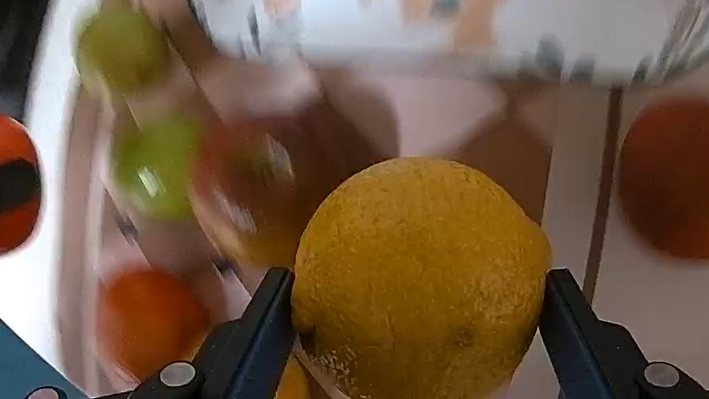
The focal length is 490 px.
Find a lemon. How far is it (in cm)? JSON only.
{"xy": [418, 287], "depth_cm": 8.9}
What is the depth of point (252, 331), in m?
0.083
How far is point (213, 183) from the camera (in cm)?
15.2
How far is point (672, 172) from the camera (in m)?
0.123
